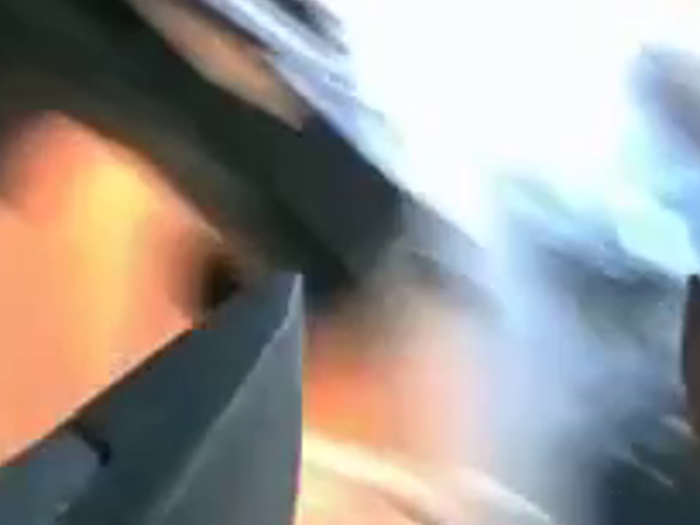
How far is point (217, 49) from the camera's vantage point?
0.16m

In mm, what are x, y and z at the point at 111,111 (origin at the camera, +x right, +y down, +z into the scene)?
(-34, -22, 159)

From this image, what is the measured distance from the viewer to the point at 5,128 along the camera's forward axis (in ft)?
0.54

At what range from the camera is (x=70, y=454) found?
0.07 m

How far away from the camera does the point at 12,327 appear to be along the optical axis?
460mm

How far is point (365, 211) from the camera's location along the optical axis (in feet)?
0.54

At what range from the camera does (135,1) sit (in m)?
0.16

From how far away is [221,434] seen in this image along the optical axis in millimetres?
75

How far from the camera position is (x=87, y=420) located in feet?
0.25

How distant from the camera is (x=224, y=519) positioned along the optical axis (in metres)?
0.08
